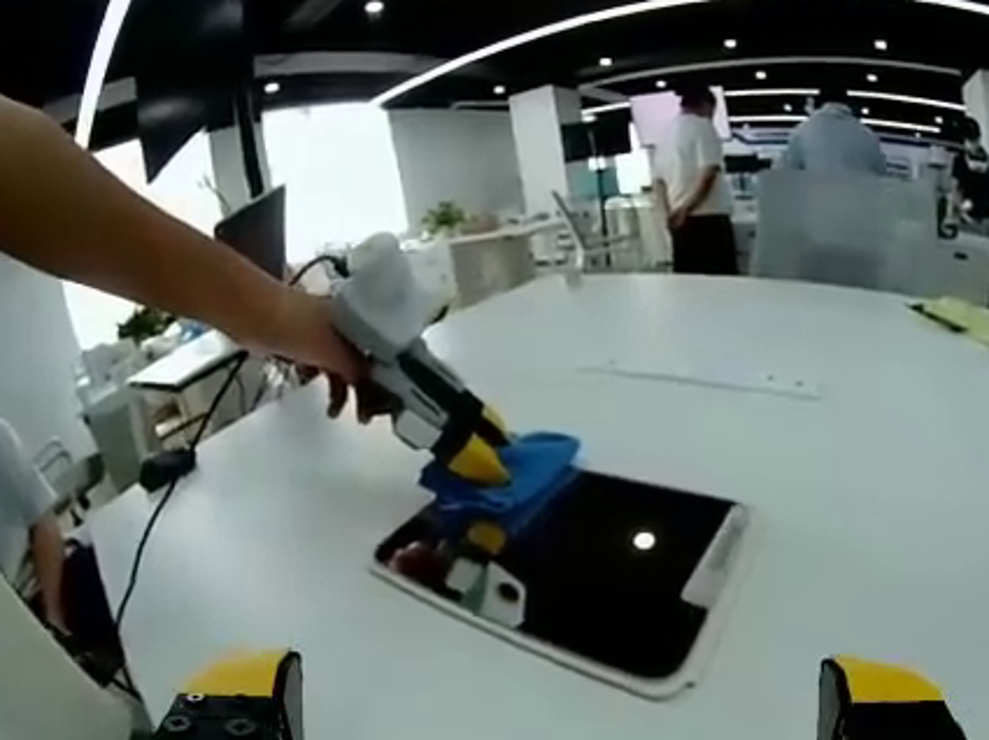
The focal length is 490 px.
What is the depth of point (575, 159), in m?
3.822
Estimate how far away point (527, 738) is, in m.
0.201
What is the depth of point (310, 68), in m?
3.231
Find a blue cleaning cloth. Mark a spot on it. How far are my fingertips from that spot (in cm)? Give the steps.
Where the fingertips would meet: at (574, 639), depth ~ 12.8 cm
Blue cleaning cloth: at (538, 459), depth ~ 39.2 cm
Forward = object depth - fingertip depth = 39.2 - 12.8 = 26.4 cm
Right of the fingertips ~ -0.8 cm
Down from the fingertips ~ -3.9 cm
Distance = sqrt(forward**2 + right**2 + down**2) = sqrt(26.4**2 + (-0.8)**2 + (-3.9)**2) = 26.7 cm
